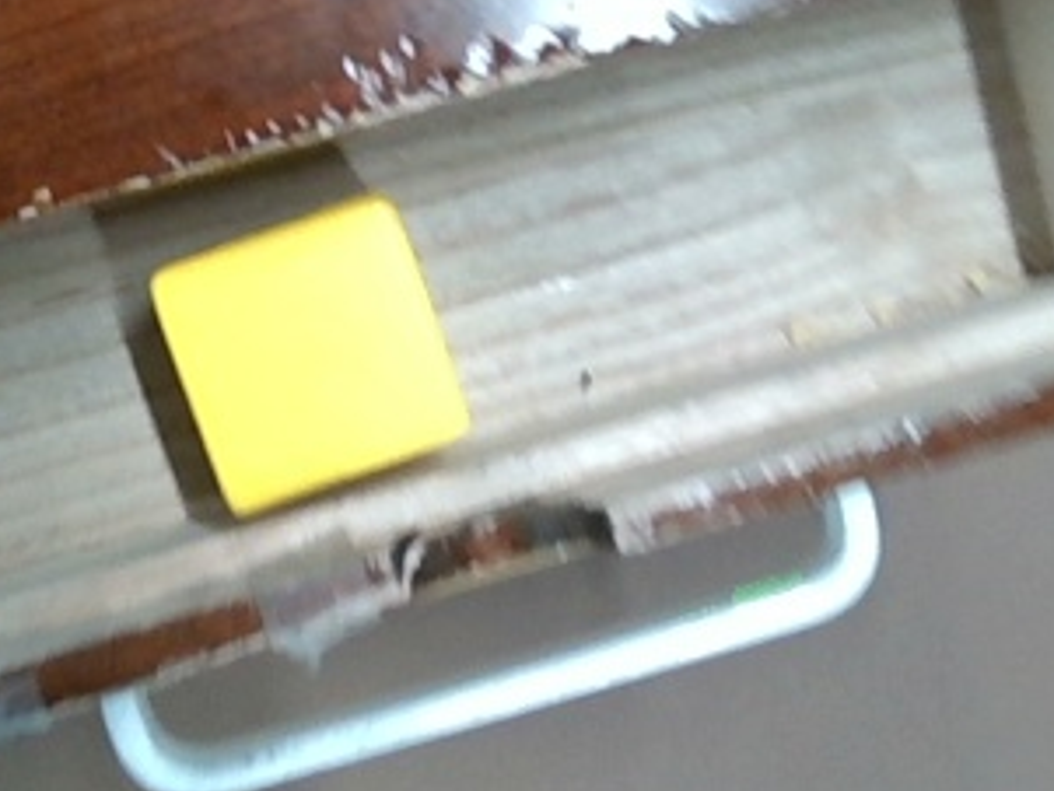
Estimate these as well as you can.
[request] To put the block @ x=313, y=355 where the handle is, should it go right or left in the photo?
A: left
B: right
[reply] B
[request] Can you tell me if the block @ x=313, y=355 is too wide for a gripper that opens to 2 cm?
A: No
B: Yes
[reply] B
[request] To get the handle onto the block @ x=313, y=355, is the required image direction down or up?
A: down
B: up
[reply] B
